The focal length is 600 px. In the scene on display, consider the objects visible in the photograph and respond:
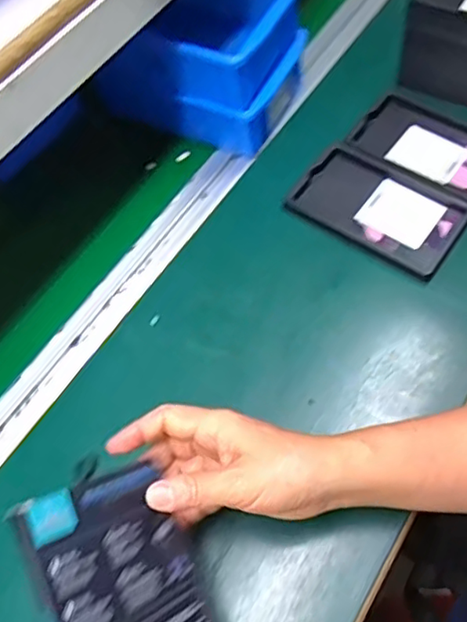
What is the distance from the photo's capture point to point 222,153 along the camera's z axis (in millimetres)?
619

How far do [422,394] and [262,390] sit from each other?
0.434 feet

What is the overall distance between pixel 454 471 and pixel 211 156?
0.40 metres

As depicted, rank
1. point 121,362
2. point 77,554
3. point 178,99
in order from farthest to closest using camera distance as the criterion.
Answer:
point 178,99 → point 121,362 → point 77,554

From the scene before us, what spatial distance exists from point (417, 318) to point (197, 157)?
29.1cm

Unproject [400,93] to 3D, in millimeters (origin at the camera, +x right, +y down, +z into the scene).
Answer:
(177, -230, 627)

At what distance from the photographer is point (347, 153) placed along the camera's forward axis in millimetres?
599

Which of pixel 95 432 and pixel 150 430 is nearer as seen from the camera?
pixel 150 430

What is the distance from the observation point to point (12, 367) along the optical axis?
0.71 meters

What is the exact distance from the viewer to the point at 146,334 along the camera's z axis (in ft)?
1.78

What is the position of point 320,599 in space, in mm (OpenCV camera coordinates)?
(62, 205, 419)

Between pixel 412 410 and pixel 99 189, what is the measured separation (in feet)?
1.36

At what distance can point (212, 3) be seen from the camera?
592mm

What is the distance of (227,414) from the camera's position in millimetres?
389

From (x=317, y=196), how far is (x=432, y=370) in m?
0.20

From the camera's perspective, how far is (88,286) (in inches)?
28.05

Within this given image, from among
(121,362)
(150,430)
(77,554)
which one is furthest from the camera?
(121,362)

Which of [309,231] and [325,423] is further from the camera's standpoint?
[309,231]

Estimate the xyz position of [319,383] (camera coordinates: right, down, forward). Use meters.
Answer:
(0.072, 0.060, 0.493)

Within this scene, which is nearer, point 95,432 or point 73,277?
point 95,432

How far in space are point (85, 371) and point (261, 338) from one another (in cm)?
16.1

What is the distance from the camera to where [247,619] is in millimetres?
423

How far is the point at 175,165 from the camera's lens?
0.66 metres
